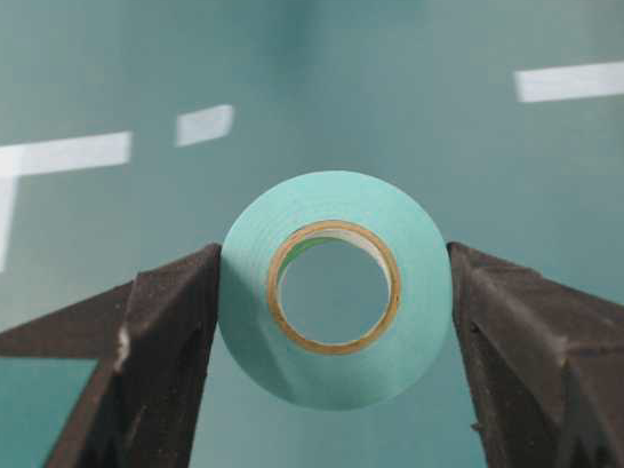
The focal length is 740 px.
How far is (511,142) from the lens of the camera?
34.4 centimetres

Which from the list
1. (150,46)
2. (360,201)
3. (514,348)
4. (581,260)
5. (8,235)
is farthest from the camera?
(150,46)

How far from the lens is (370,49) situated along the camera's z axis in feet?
1.231

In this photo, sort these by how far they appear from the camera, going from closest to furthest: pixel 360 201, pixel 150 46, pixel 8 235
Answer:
pixel 360 201 → pixel 8 235 → pixel 150 46

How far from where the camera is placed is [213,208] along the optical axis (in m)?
0.350

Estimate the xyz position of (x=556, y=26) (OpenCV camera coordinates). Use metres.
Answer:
(0.121, -0.102, 0.366)

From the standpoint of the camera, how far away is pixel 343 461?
0.297 metres

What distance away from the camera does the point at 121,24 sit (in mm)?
402

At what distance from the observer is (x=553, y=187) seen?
0.332 metres

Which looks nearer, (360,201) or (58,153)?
(360,201)

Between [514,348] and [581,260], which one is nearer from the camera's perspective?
[514,348]

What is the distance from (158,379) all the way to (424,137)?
0.258 meters

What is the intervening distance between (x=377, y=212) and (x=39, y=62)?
0.982ft

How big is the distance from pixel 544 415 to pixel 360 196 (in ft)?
0.203

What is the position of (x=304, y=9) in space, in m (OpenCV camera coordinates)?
(-0.004, -0.118, 0.391)

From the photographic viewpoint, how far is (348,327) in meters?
0.319

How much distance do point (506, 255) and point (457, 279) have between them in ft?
0.601

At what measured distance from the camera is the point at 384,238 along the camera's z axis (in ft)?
0.527

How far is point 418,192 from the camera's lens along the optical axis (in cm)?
34.0

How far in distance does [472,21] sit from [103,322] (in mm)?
315

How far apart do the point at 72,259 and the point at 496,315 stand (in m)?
0.267

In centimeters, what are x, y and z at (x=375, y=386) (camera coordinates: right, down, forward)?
(1.3, 3.2, 15.5)

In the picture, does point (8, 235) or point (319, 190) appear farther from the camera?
point (8, 235)
